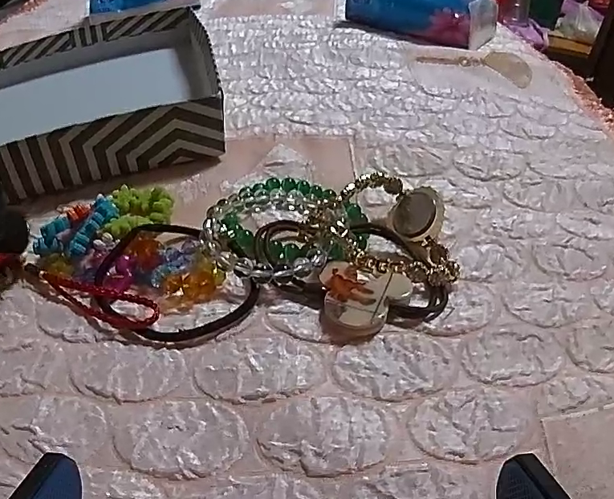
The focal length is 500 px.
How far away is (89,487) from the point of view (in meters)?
0.130

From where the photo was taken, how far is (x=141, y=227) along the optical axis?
203mm

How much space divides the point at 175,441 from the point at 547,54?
2.026 m

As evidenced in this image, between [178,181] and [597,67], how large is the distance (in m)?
0.986

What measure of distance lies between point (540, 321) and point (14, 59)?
1.502ft

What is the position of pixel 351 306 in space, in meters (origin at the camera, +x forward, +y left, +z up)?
(0.182, -0.017, -0.021)

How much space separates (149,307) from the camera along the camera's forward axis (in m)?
0.187

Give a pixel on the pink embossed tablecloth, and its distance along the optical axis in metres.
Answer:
[357, 374], 0.166 metres

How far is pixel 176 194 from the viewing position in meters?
0.242

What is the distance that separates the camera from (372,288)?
0.188 metres

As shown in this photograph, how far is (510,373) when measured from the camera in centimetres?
16.6

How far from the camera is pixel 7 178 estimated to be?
9.03 inches

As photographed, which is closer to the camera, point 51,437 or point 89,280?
point 51,437

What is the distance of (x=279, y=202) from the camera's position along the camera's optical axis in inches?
9.19

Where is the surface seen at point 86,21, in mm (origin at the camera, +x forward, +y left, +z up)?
(548, 276, 305)

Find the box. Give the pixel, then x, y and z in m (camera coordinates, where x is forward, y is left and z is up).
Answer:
(84, 141), at (0.232, 0.112, 0.058)

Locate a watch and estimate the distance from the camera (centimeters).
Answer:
[416,213], 21.4 centimeters

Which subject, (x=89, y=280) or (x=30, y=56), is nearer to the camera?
(x=89, y=280)

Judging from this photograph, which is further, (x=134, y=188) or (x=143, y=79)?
(x=143, y=79)

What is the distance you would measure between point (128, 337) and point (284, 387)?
64 millimetres
